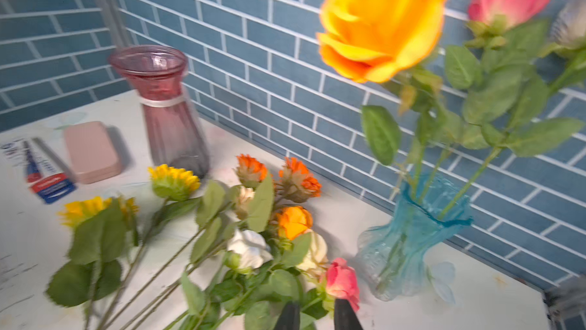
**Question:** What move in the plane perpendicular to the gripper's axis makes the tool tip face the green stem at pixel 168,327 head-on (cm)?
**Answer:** left 19.5 centimeters and down 20.5 centimeters

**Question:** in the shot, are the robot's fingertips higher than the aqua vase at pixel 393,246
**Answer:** no

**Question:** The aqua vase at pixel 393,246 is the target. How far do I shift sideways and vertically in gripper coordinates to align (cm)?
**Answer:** right 11.1 centimeters and down 11.9 centimeters

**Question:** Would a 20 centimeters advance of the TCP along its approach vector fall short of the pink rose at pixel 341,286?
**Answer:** no

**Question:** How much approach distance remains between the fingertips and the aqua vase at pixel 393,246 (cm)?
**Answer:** roughly 17.4 centimeters

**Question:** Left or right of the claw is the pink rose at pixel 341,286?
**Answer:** right

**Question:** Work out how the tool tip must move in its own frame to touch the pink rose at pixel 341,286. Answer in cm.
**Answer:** right 4.3 centimeters, down 18.2 centimeters and forward 16.4 centimeters

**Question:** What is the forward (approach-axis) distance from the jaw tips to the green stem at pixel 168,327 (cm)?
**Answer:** roughly 11.9 centimeters

